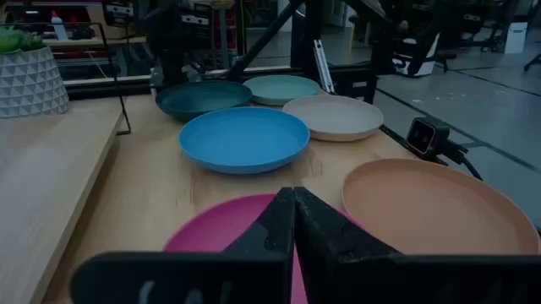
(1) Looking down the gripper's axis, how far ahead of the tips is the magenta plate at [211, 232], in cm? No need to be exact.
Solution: about 13 centimetres
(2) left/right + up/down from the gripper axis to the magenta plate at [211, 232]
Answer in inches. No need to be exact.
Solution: left by 3 inches; down by 4 inches
